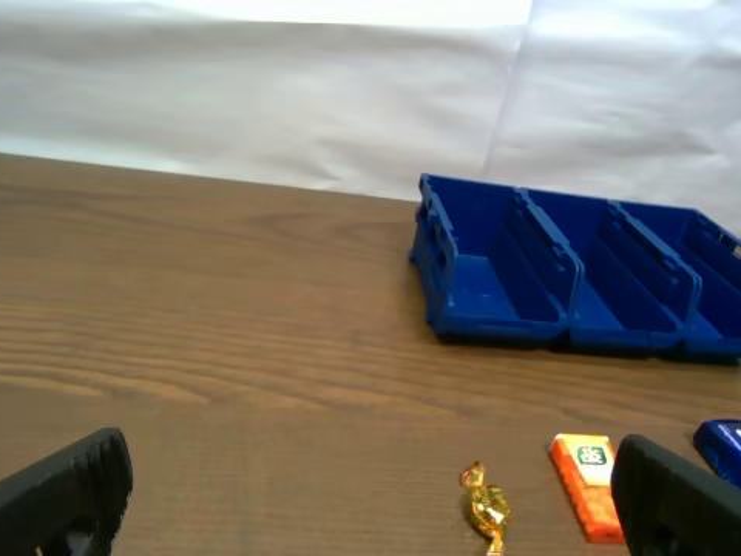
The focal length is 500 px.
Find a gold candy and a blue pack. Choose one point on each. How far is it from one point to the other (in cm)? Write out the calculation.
Gold candy: pixel (487, 501), depth ≈ 27.3 cm
Blue pack: pixel (740, 454), depth ≈ 30.9 cm
Gap in the image plane ≈ 16.8 cm
Depth gap = 30.9 - 27.3 = 3.6 cm
Straight-line distance = √(gap in the image plane² + depth gap²) = √(16.8² + 3.6²) = 17.2 cm
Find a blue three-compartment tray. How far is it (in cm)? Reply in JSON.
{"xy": [635, 272], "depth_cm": 44.4}
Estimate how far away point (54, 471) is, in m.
0.074
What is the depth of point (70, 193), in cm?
49.9
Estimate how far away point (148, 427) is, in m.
0.287
